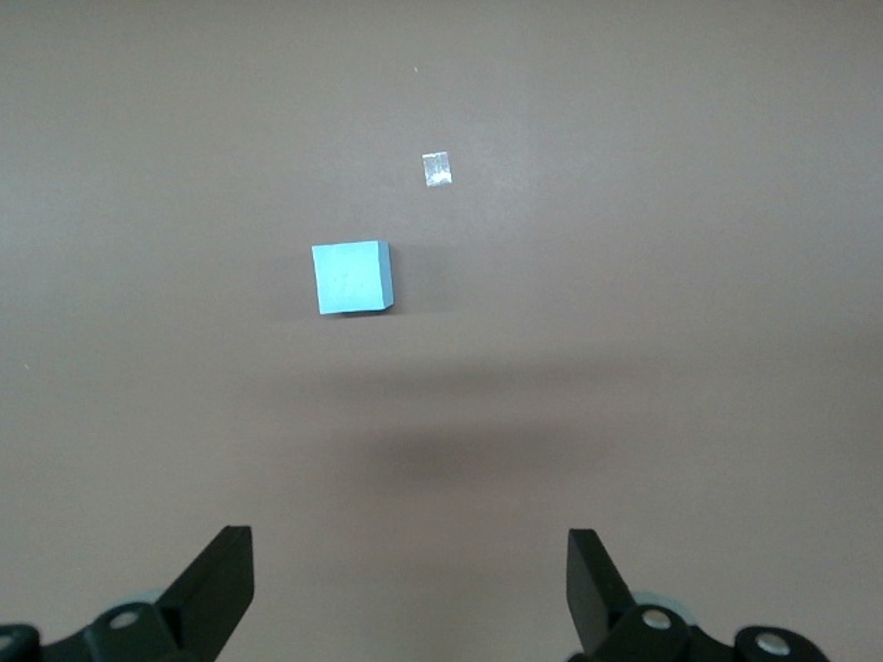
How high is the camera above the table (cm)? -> 52.4
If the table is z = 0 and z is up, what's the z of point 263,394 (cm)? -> 0.0
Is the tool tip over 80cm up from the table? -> no
